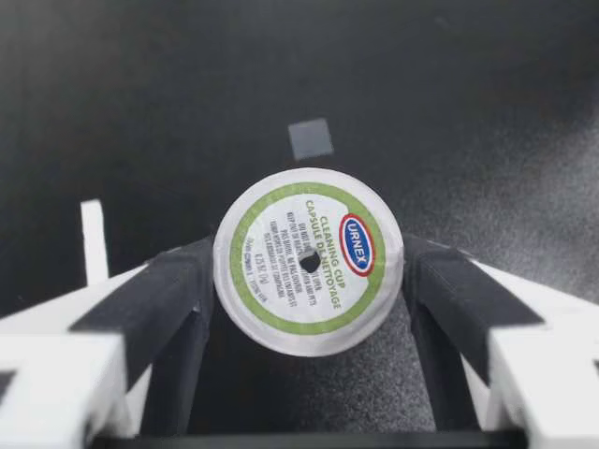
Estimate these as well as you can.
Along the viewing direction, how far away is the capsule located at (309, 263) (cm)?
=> 12.3 cm
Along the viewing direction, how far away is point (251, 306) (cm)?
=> 12.1 cm
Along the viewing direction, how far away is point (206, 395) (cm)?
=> 23.7 cm
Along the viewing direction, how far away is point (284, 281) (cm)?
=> 12.2 cm
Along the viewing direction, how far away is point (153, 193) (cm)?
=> 26.2 cm
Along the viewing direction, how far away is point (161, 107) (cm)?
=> 27.3 cm
